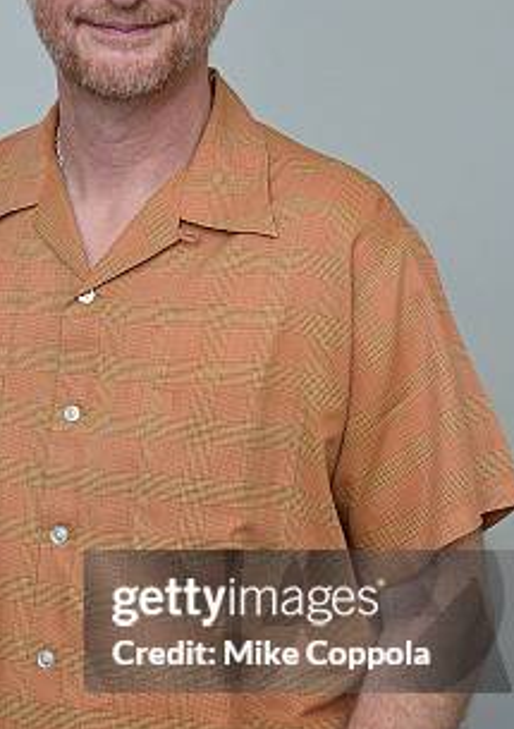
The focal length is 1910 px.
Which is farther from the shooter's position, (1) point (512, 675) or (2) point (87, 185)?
(1) point (512, 675)

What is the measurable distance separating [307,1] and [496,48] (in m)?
0.32

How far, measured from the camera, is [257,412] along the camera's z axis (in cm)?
152

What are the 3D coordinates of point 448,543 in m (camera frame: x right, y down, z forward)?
(0.15, 0.14, 1.54)

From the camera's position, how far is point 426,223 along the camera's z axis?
3031 millimetres

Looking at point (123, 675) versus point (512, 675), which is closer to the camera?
point (123, 675)

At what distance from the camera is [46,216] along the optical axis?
1612mm

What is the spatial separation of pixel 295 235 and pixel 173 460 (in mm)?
207

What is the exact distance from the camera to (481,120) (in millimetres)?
3036

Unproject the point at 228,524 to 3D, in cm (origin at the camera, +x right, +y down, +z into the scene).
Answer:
(-2, 13, 152)

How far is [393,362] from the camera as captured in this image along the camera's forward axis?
1.54 meters

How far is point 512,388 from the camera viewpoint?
3091 mm

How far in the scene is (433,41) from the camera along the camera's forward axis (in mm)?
3012

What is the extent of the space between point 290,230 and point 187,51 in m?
0.17

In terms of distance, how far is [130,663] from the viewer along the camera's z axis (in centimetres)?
152

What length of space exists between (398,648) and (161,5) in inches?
21.7

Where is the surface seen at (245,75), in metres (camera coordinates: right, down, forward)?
(-0.02, -0.44, 2.92)

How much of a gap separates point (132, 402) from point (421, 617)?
294 millimetres

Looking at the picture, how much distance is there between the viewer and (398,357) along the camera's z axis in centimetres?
154

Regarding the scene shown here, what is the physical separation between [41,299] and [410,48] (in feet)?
5.10

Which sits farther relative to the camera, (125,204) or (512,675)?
(512,675)
